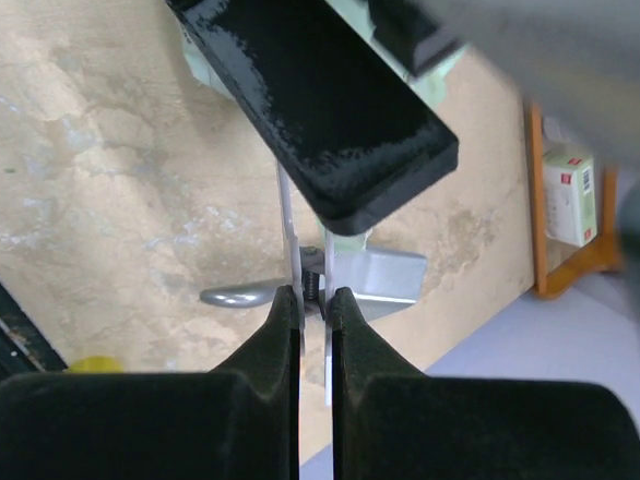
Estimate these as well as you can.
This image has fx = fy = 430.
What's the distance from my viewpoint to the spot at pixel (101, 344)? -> Approximately 32.9 centimeters.
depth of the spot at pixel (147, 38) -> About 28.7 centimeters from the camera.
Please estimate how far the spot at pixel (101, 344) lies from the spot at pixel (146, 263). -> I get 7.2 centimeters.
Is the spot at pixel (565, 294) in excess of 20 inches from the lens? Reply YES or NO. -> YES
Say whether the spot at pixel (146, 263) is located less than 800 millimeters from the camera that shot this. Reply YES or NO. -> YES
